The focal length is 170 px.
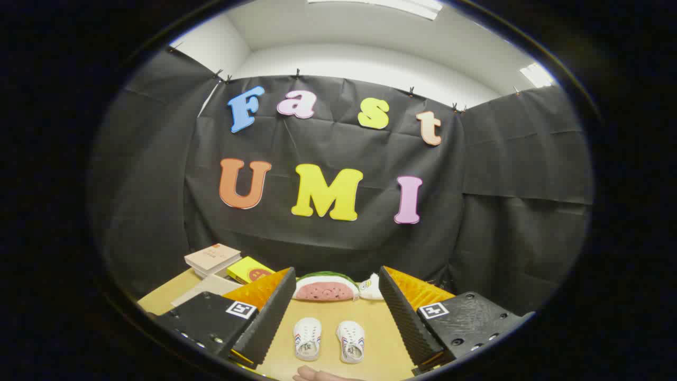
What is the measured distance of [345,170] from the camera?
2.972 feet

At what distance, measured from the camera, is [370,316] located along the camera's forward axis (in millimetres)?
484

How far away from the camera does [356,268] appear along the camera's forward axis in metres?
0.896

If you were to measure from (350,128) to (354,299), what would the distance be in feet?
3.297

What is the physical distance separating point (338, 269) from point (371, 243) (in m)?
0.257

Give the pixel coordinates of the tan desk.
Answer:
[370, 322]

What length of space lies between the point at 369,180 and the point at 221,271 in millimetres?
907

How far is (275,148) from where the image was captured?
0.870 m

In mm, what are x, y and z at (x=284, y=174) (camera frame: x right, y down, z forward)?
(-318, -121, 874)

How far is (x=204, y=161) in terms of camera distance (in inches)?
31.58

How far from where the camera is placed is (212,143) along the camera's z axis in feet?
2.665

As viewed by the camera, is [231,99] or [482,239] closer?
[482,239]

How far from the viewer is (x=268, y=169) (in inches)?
33.95

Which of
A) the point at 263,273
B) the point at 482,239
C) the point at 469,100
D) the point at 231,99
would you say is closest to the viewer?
the point at 263,273

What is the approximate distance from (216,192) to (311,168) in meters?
0.614

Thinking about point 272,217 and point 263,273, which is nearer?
point 263,273

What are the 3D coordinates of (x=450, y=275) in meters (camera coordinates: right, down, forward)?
(0.757, 0.654, 0.889)

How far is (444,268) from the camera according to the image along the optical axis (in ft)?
3.119
